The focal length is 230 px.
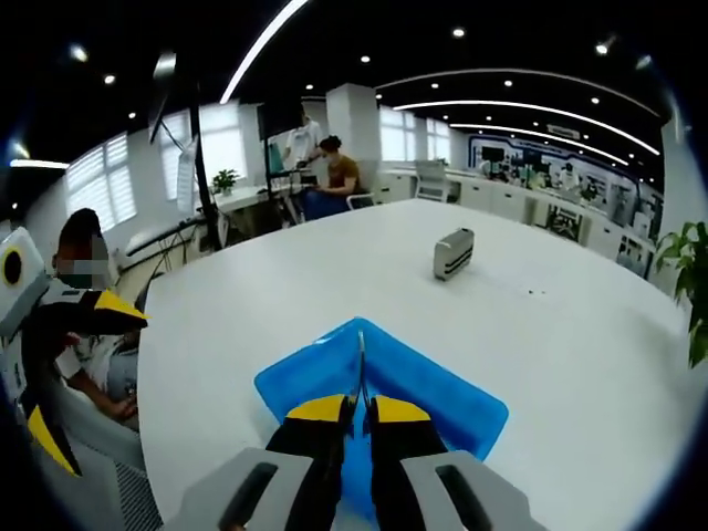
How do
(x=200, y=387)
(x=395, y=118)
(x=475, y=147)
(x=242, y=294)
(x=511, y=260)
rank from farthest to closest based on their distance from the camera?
1. (x=475, y=147)
2. (x=395, y=118)
3. (x=511, y=260)
4. (x=242, y=294)
5. (x=200, y=387)

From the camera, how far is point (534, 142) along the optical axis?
12.368 feet

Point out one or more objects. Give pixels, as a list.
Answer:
- tweezers [362, 371]

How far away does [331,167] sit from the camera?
6.312ft

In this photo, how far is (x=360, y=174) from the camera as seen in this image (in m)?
2.04

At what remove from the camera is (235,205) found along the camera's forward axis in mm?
1768

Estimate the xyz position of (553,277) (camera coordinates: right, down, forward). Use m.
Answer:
(0.434, -0.015, 0.382)

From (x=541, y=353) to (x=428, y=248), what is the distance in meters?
0.35

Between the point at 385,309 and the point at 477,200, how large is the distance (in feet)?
8.08

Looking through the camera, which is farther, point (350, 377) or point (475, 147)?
point (475, 147)

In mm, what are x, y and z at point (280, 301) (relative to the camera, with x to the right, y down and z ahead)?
(-121, 28, 356)

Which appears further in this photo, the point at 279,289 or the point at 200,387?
the point at 279,289

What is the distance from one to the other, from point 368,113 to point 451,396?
14.172ft

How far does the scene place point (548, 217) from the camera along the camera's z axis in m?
3.19

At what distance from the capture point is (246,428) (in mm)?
172

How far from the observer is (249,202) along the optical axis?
71.87 inches

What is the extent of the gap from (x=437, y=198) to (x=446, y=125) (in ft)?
15.34

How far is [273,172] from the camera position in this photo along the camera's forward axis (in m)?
1.60
